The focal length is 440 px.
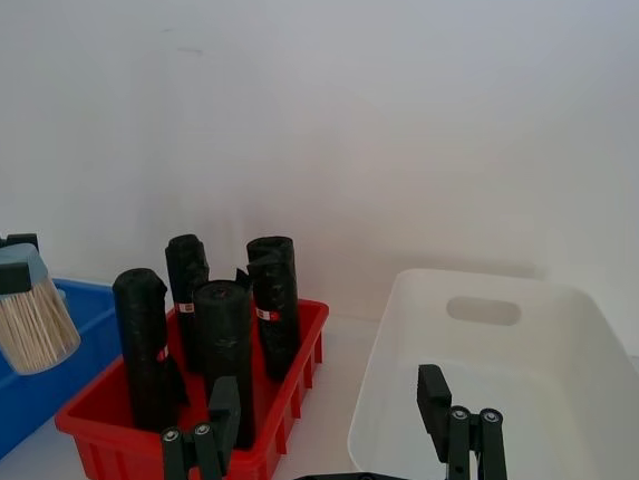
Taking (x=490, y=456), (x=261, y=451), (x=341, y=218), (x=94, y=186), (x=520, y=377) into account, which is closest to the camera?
(x=490, y=456)

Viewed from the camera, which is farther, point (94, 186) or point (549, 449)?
point (94, 186)

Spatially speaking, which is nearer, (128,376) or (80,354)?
(128,376)

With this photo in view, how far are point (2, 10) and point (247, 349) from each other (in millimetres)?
598

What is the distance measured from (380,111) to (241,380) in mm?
336

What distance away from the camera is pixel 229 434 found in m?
0.144

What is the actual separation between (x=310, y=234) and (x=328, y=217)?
3.7 cm

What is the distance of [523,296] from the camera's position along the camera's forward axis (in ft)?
1.551

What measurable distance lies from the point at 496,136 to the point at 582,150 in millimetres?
89

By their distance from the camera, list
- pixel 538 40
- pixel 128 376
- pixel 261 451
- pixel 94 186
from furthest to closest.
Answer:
pixel 94 186, pixel 538 40, pixel 128 376, pixel 261 451

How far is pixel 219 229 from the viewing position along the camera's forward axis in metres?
0.633

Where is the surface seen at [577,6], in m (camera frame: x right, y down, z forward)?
(0.249, -0.226, 0.426)

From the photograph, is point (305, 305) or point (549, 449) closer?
point (549, 449)

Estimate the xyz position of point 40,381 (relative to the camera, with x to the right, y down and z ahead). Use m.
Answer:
(-0.272, 0.138, 0.422)

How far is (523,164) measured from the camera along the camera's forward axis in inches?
19.27

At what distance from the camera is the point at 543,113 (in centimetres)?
46.6

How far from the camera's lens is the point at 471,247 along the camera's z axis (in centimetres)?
54.0

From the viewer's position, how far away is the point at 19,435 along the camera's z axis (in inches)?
15.92

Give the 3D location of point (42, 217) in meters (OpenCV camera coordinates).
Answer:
(-0.453, -0.037, 0.713)

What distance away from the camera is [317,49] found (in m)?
0.509

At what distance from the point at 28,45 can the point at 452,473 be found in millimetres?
736

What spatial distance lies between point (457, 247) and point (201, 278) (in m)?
0.309

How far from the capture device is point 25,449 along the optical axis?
0.401 m
